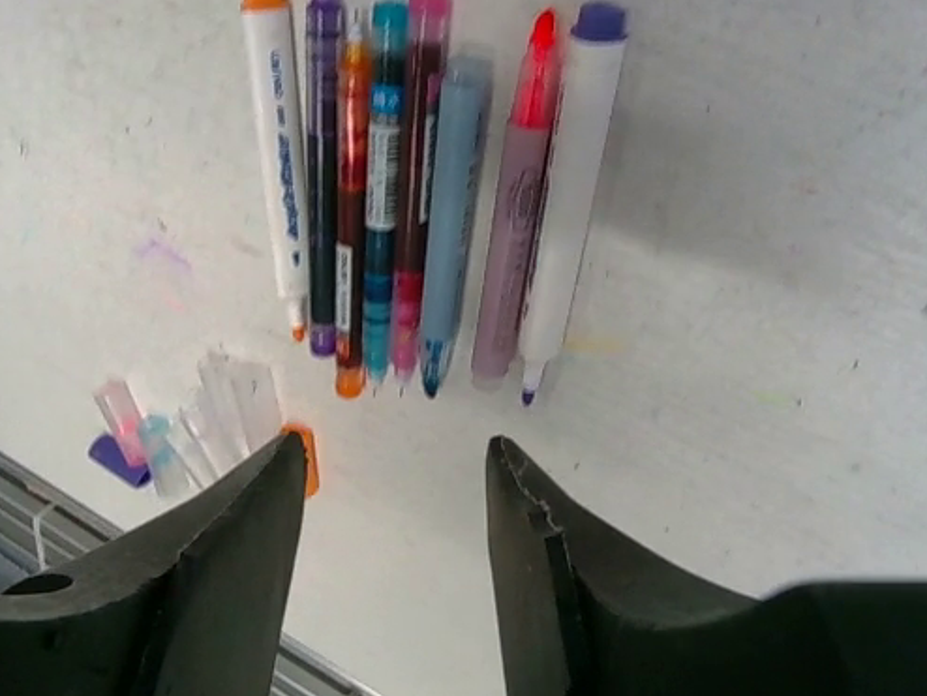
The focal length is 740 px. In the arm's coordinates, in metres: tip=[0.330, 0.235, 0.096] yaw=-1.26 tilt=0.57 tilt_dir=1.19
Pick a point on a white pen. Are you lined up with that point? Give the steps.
White pen: at (601, 30)
Where the gripper would land: (522, 307)
Gap right in the image ≈ 0.014 m
Gap up in the image ≈ 0.072 m
Image right, in the arm's axes = (cos(yaw), sin(yaw)) = (cos(-1.26), sin(-1.26)) = (0.306, -0.952)
Image up, in the arm's axes = (-sin(yaw), cos(yaw)) = (0.952, 0.306)
Move = gap right × image right + gap up × image up = 0.014 × (0.306, -0.952) + 0.072 × (0.952, 0.306) = (0.073, 0.009) m
New position = tip + move = (0.330, 0.235) + (0.073, 0.009) = (0.403, 0.244) m
Length of the move = √(0.073² + 0.009²) = 0.074 m
Lined up (within 0.02 m)? 0.074 ≥ 0.02, so no
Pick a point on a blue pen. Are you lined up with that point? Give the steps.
Blue pen: at (468, 77)
Where the gripper would land: (522, 307)
Gap right in the image ≈ -0.020 m
Gap up in the image ≈ 0.060 m
Image right, in the arm's axes = (cos(yaw), sin(yaw)) = (cos(-1.26), sin(-1.26)) = (0.306, -0.952)
Image up, in the arm's axes = (-sin(yaw), cos(yaw)) = (0.952, 0.306)
Move = gap right × image right + gap up × image up = -0.020 × (0.306, -0.952) + 0.060 × (0.952, 0.306) = (0.051, 0.037) m
New position = tip + move = (0.330, 0.235) + (0.051, 0.037) = (0.381, 0.272) m
Length of the move = √(0.051² + 0.037²) = 0.063 m
Lined up (within 0.02 m)? 0.063 ≥ 0.02, so no
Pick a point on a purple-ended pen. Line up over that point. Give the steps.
Purple-ended pen: at (325, 12)
Where the gripper would land: (522, 307)
Gap right in the image ≈ -0.058 m
Gap up in the image ≈ 0.073 m
Image right, in the arm's axes = (cos(yaw), sin(yaw)) = (cos(-1.26), sin(-1.26)) = (0.306, -0.952)
Image up, in the arm's axes = (-sin(yaw), cos(yaw)) = (0.952, 0.306)
Move = gap right × image right + gap up × image up = -0.058 × (0.306, -0.952) + 0.073 × (0.952, 0.306) = (0.052, 0.078) m
New position = tip + move = (0.330, 0.235) + (0.052, 0.078) = (0.382, 0.313) m
Length of the move = √(0.052² + 0.078²) = 0.094 m
Lined up to begin with (within 0.02 m)? 0.094 ≥ 0.02, so no
